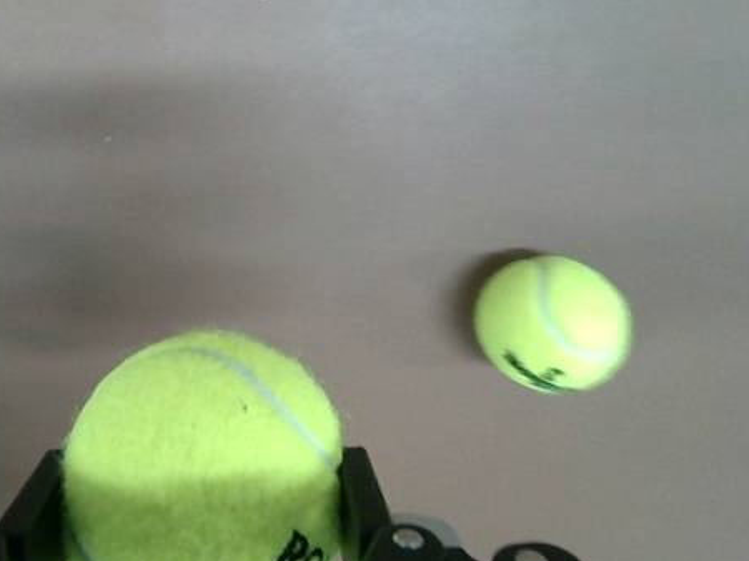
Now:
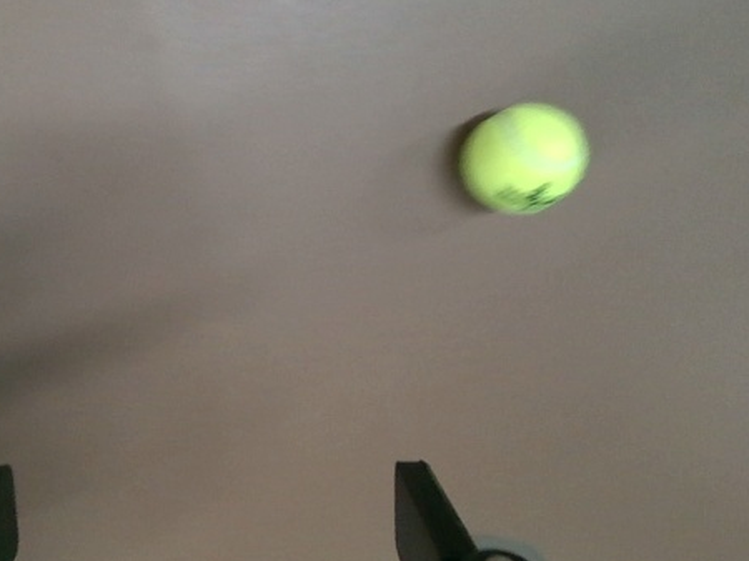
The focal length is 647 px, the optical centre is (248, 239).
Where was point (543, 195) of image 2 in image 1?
[561, 379]
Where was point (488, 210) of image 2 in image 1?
[495, 368]
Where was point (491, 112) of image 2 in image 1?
[531, 253]
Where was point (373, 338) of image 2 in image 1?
hidden
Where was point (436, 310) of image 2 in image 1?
[393, 452]
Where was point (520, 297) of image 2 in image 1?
[497, 472]
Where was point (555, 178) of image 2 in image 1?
[579, 366]
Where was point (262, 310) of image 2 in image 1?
hidden
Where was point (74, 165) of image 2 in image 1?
[26, 147]
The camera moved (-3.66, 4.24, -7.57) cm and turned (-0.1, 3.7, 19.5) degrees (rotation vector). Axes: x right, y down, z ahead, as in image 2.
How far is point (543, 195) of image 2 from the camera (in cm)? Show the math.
In image 1: (561, 379)
Lens distortion: small
Without the rotation = (561, 379) rotated by (0.1, -3.7, -19.5) degrees = (539, 271)
Shift in y = 271 − 195 = 76 px
Pixels from centre = 271 − 239 = 32 px
Depth = (focal length × move down − pixels from centre × move ahead) ÷ shift = (647 × 4.24 − 32 × (-7.57)) ÷ 76 = (2743.28 − (-242.24)) ÷ 76 = 2985.52 ÷ 76 = 39.3 cm
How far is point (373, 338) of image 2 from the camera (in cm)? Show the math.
In image 1: hidden, so can't triangulate
Depth by eye ≈ 45.7 cm
